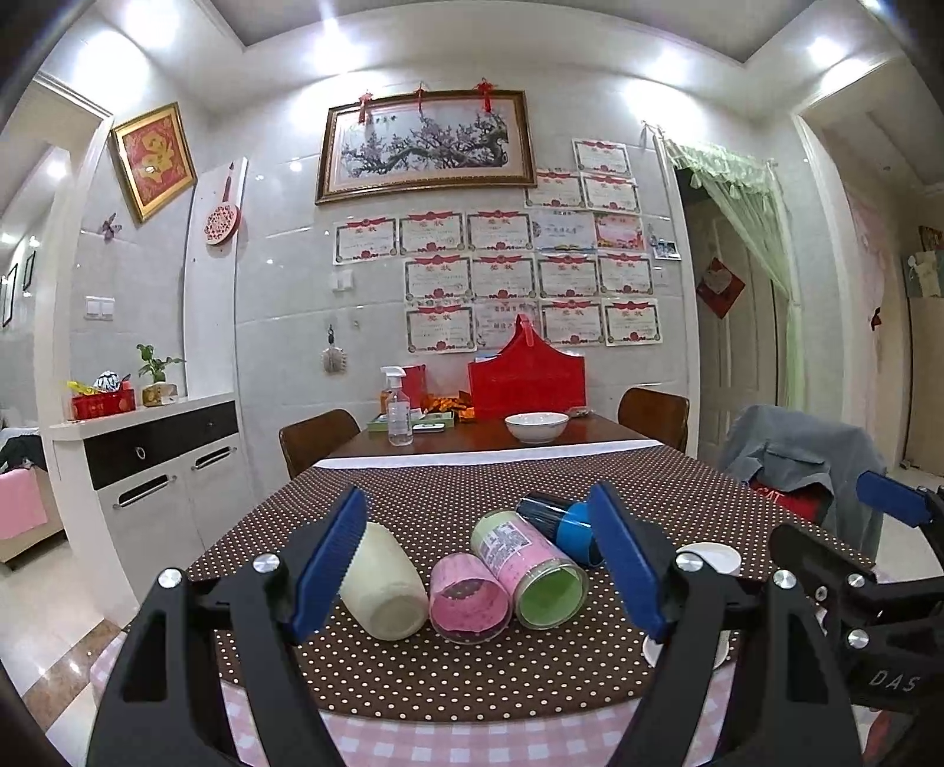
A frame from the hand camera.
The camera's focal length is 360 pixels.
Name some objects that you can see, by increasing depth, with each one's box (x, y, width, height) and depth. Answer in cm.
1. white bowl: [677, 542, 65, 34], 19.0 cm
2. cream ceramic vase: [339, 522, 89, 119], 25.0 cm
3. pink plastic cup: [430, 552, 83, 92], 26.0 cm
4. black and blue bottle: [516, 491, 87, 77], 36.5 cm
5. white bowl: [505, 412, 64, 32], 89.8 cm
6. brown chair: [279, 409, 81, 70], 92.9 cm
7. clear spray bottle: [381, 366, 32, 80], 99.5 cm
8. brown chair: [618, 388, 71, 63], 104.8 cm
9. red bag: [468, 314, 118, 106], 126.8 cm
10. framed blossom painting: [316, 90, 219, 114], 134.5 cm

